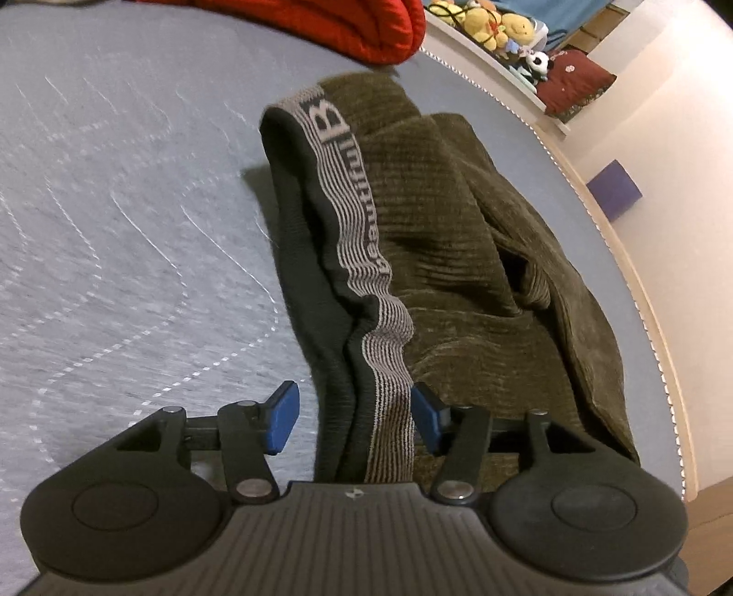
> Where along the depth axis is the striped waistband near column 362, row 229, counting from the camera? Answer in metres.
0.215 m
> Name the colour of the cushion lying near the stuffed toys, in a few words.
Dark red
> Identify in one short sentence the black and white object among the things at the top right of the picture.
It looks like a stuffed panda toy.
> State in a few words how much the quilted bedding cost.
Can't tell from the photo
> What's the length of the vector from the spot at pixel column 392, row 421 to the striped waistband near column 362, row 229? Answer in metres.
0.119 m
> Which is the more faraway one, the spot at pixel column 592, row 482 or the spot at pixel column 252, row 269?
the spot at pixel column 252, row 269
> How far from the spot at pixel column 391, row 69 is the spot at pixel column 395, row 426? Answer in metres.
0.723 m
